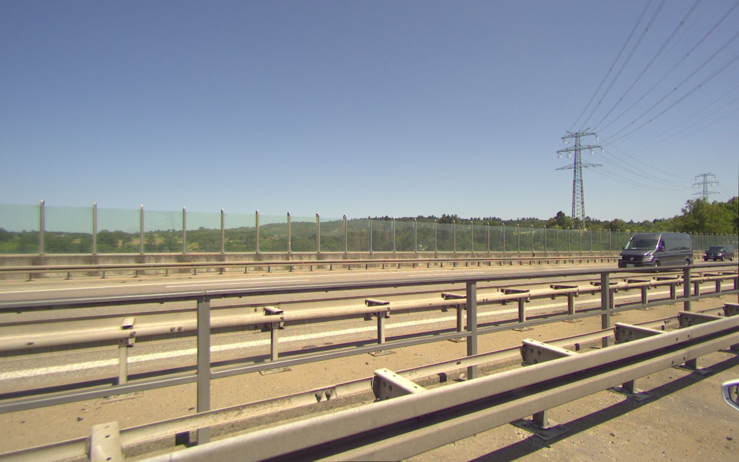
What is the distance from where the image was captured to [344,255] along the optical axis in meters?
26.0

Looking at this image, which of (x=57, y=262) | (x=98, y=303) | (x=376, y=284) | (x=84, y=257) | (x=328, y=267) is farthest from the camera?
(x=328, y=267)

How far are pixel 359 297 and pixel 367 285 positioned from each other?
10.9 feet

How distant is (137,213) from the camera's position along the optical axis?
19847 millimetres

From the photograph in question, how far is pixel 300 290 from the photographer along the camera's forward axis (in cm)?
1230

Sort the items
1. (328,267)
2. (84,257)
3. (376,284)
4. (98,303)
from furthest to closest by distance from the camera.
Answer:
1. (328,267)
2. (84,257)
3. (376,284)
4. (98,303)

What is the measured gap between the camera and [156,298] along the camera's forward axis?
10.3 m

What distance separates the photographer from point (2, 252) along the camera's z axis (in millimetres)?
17040

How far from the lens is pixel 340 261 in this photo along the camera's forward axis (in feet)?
80.6

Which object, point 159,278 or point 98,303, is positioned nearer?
point 98,303

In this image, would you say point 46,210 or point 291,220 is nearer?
point 46,210

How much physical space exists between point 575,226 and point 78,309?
43008 millimetres

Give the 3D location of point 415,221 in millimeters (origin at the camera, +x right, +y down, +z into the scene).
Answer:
(3318, -939, 29205)

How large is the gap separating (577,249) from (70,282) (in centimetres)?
4240

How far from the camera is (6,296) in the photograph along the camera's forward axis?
1107 cm

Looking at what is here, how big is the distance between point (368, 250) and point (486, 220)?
41.0ft

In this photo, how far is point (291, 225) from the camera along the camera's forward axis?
24100 mm

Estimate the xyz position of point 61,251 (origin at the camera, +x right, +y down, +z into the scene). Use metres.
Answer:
(-14.84, 0.83, 18.11)

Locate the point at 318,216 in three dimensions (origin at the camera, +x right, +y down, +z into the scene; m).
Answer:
(-3.61, -1.08, 25.27)

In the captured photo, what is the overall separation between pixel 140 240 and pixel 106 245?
58.0 inches

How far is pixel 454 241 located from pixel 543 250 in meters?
11.8

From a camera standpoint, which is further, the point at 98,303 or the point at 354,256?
the point at 354,256

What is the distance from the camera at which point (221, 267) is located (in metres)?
21.8
